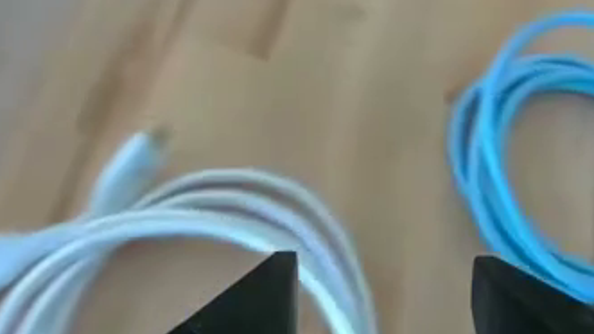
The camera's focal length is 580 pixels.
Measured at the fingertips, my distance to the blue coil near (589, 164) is two hundred thirty-one millimetres.
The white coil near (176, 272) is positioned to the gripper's left.
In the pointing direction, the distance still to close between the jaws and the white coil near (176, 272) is one hundred five millimetres.
